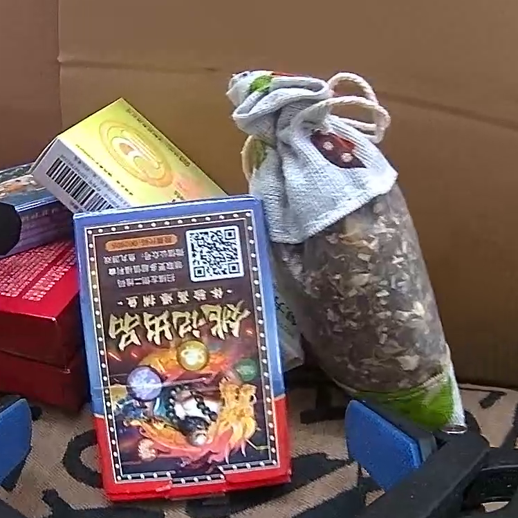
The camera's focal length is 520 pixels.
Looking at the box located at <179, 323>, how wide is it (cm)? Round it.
Approximately 6 centimetres
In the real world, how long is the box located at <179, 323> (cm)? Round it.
Approximately 9 centimetres
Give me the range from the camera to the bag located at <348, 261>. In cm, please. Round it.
Approximately 15 centimetres
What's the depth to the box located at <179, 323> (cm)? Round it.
Approximately 16 centimetres
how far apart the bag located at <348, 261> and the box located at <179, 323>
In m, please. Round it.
Approximately 0.05 metres
